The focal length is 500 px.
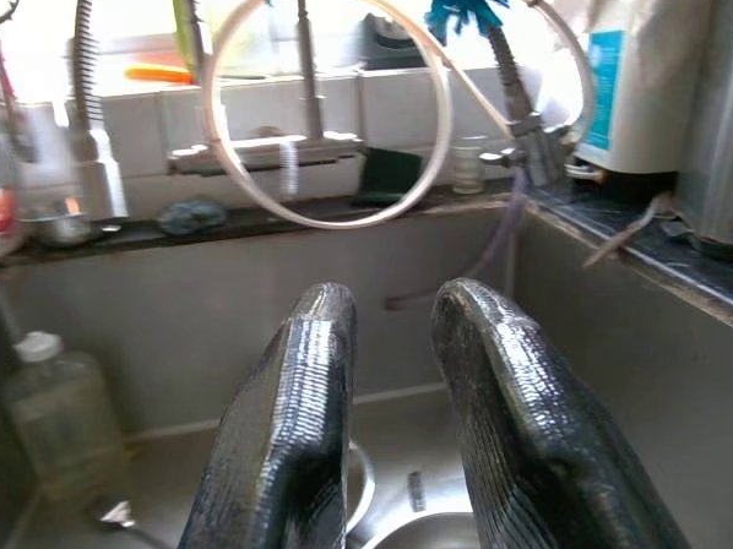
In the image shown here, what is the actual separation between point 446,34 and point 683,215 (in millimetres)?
228

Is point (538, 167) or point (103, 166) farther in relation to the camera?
point (538, 167)

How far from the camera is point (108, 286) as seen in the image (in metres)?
0.477

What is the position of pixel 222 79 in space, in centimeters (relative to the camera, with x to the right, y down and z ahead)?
(-15.0, -20.3, 50.1)

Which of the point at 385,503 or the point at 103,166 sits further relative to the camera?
the point at 385,503

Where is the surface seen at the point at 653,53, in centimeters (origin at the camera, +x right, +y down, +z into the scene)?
(22.4, -17.3, 37.7)

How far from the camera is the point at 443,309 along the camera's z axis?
97 millimetres

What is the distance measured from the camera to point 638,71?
392 millimetres

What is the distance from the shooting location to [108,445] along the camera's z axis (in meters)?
0.499

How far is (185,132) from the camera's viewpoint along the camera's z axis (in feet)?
1.580

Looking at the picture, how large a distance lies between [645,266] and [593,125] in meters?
0.191

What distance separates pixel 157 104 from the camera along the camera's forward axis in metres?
0.473

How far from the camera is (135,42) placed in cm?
52.2

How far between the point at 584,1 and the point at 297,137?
29.1 centimetres

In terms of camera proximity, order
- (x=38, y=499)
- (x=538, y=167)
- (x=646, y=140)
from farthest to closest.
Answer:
1. (x=38, y=499)
2. (x=646, y=140)
3. (x=538, y=167)

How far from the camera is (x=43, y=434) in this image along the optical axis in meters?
0.455

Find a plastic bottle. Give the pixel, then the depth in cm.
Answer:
(58,419), 45.4 cm

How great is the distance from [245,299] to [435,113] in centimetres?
28.4
